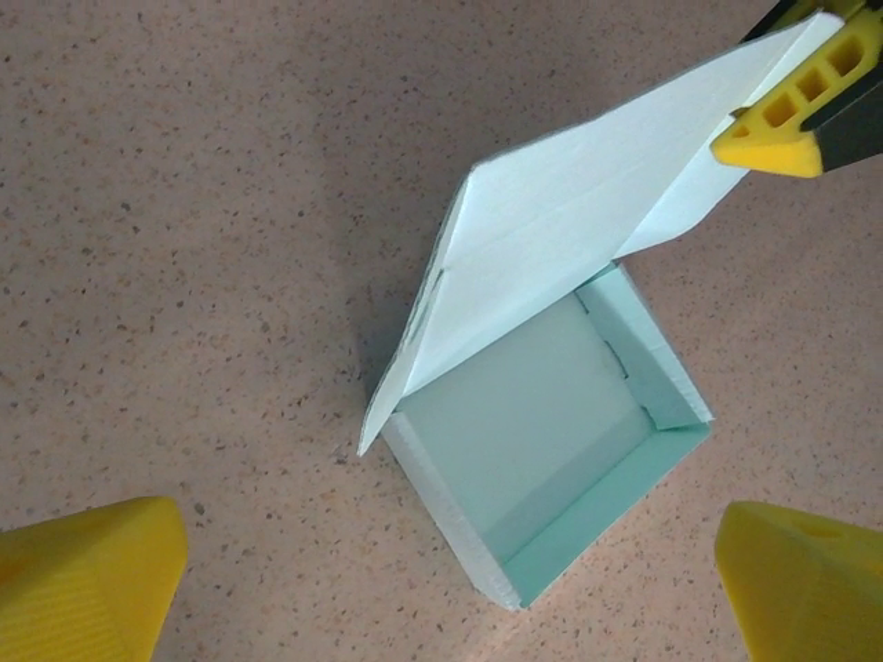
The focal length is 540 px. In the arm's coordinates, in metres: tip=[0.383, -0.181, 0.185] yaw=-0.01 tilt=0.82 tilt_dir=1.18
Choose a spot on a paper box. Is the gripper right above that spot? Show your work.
Paper box: at (534, 403)
Spot straight below the gripper: (311, 498)
Gap right in the picture ≈ 0.118 m
Gap up in the picture ≈ 0.050 m
Picture right, in the arm's axes = (cos(yaw), sin(yaw)) = (cos(-0.01), sin(-0.01)) = (1.000, -0.010)
Picture up, in the arm's axes = (-sin(yaw), cos(yaw)) = (0.010, 1.000)
Move = gap right * picture right + gap up * picture up = 0.118 * (1.000, -0.010) + 0.050 * (0.010, 1.000) = (0.118, 0.049) m
New position = tip + move = (0.383, -0.181) + (0.118, 0.049) = (0.501, -0.132) m
Length of the move = sqrt(0.118^2 + 0.049^2) = 0.128 m
Lined up (within 0.02 m)? 0.128 >= 0.02, so no
